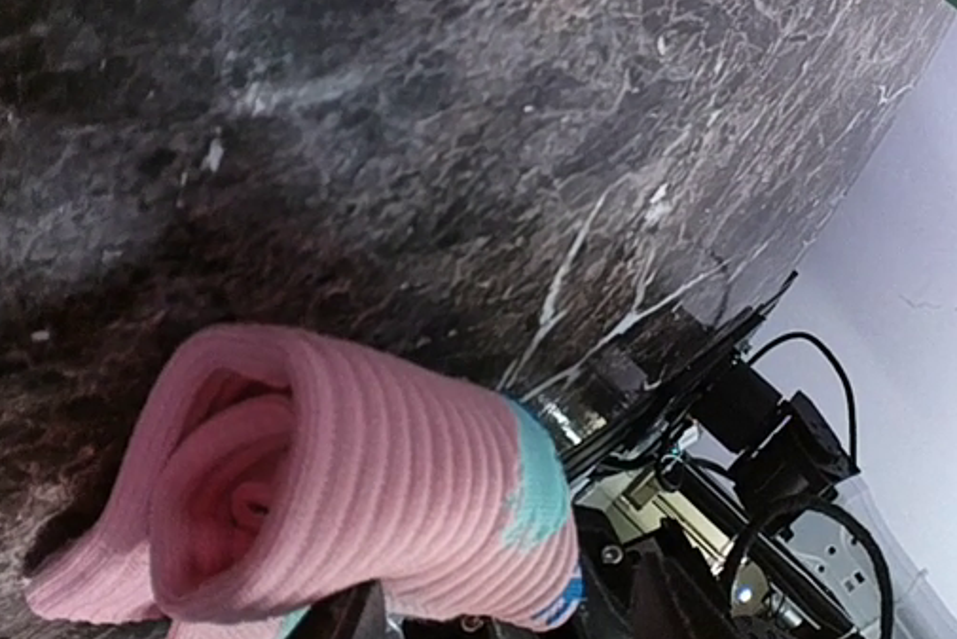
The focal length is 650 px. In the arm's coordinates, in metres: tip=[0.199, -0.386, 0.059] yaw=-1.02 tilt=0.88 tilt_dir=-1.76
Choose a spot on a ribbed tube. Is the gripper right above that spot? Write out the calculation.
Ribbed tube: pixel (361, 484)
Where the gripper would land: (326, 384)
Offset right in the image: about -0.007 m (measured in the arm's xy plane; from this camera angle, the point appears right of the landing spot)
Offset up in the image: about 0.029 m (measured in the arm's xy plane; from this camera angle, the point appears below the landing spot)
Image right, in the arm's axes = (cos(yaw), sin(yaw)) = (cos(-1.02), sin(-1.02)) = (0.523, -0.852)
Image up, in the arm's axes = (-sin(yaw), cos(yaw)) = (0.852, 0.523)
Move = offset right * image right + offset up * image up = -0.007 * (0.523, -0.852) + 0.029 * (0.852, 0.523) = (0.021, 0.021) m
Goal = tip + move = (0.199, -0.386) + (0.021, 0.021) = (0.220, -0.365) m
Distance to move = sqrt(0.021^2 + 0.021^2) = 0.030 m
Lined up (within 0.02 m)? 0.030 >= 0.02, so no
